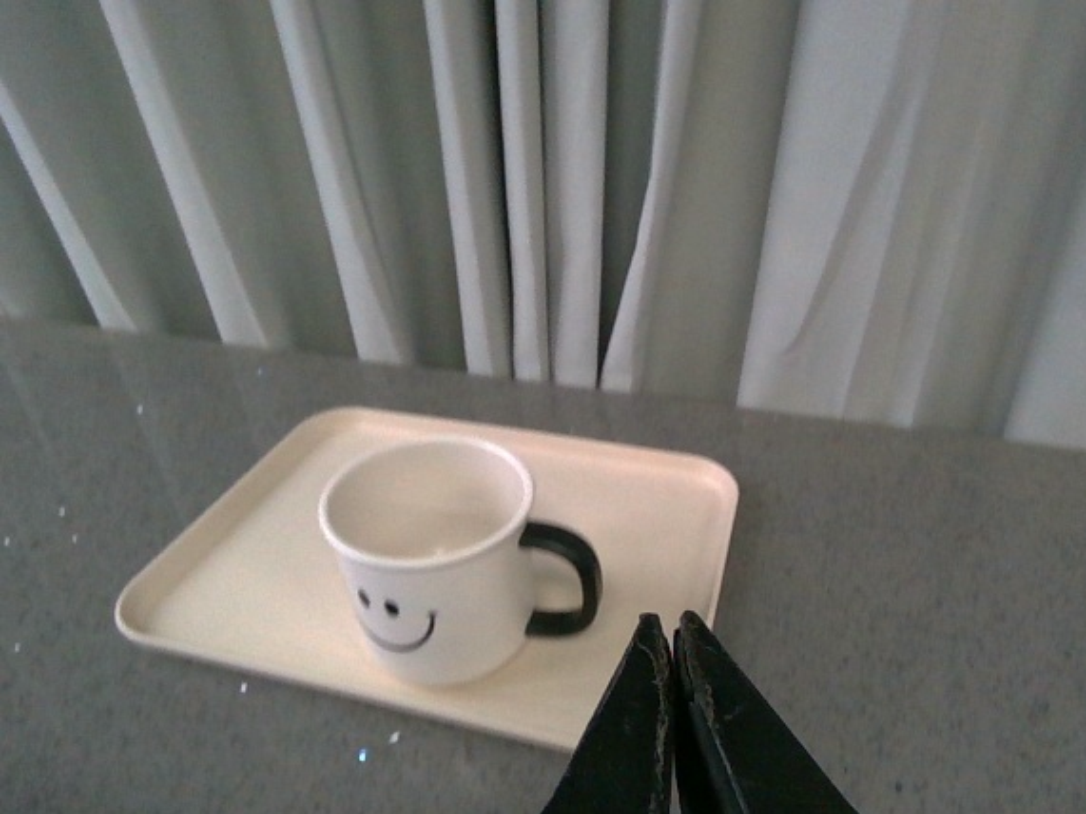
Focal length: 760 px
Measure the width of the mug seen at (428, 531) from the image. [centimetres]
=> 8.4 centimeters
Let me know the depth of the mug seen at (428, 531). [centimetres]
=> 39.2 centimeters
